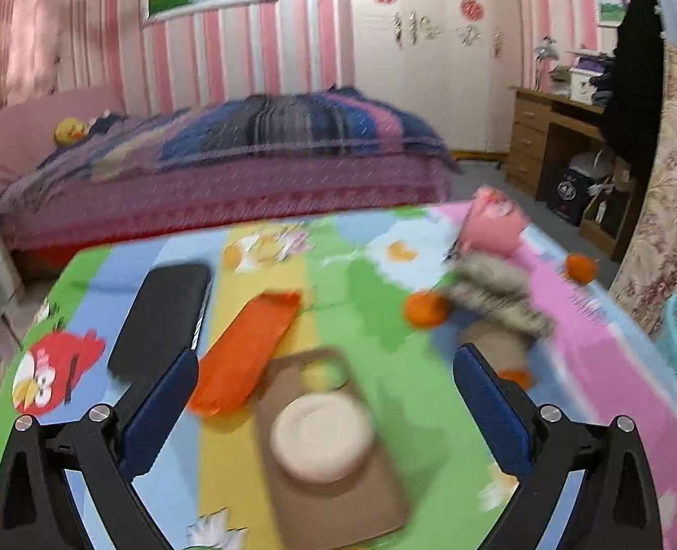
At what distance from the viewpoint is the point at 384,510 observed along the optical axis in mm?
143

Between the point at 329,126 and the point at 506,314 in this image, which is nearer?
the point at 506,314

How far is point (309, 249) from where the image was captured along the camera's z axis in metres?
0.358

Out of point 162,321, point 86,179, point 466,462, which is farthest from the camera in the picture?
point 86,179

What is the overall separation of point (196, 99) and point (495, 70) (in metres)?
2.701

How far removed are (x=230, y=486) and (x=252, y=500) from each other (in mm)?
17

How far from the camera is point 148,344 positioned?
9.06 inches

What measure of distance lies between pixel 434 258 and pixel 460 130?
97.07 inches

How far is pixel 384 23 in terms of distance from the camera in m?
1.742

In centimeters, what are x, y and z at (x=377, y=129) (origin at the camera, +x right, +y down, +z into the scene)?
(13.6, -48.5, 96.6)

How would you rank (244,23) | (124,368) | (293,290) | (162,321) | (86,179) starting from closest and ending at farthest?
(124,368) → (162,321) → (293,290) → (86,179) → (244,23)

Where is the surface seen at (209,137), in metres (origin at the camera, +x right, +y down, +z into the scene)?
(-0.445, -0.477, 0.948)

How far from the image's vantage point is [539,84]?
1.739 metres

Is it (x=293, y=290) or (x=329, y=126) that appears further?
(x=329, y=126)

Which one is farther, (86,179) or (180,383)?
(86,179)

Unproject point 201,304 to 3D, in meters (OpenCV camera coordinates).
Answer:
(-0.129, 0.029, 0.278)

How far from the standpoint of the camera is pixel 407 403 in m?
0.208

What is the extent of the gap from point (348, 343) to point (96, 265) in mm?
363

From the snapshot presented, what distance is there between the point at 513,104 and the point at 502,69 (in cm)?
34.0

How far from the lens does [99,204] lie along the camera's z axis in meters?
0.902

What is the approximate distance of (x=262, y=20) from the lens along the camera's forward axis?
2.029 metres

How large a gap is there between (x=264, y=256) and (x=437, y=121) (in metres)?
2.427

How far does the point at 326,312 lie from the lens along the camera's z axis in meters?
0.286
